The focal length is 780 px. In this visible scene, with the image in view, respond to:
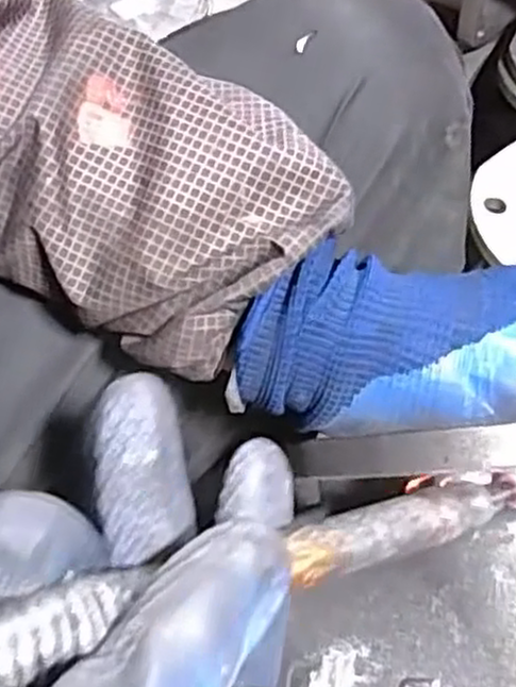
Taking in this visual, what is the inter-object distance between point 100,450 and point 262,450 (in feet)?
0.20

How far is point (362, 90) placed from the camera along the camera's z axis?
0.28m

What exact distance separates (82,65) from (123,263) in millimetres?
71

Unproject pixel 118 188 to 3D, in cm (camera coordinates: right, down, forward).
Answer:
(-4.7, -5.3, 25.9)

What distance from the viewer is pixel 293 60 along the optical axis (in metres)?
0.30

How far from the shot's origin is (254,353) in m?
0.26

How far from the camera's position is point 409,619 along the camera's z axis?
0.970ft

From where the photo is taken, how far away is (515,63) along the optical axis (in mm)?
663

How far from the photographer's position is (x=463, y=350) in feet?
0.78

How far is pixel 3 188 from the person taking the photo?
261 mm

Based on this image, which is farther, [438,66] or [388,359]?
[438,66]

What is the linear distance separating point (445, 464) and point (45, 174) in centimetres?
15.7

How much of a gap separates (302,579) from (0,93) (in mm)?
180

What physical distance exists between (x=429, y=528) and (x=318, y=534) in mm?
40

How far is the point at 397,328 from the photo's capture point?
24.4cm

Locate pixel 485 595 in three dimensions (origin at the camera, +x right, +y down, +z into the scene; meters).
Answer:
(0.075, 0.080, 0.280)

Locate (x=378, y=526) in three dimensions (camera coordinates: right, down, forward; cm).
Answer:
(3.5, 5.0, 24.1)

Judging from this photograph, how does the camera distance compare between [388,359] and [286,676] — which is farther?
[286,676]

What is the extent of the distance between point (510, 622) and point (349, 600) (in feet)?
0.19

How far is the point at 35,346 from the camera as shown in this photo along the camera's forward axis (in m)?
0.31
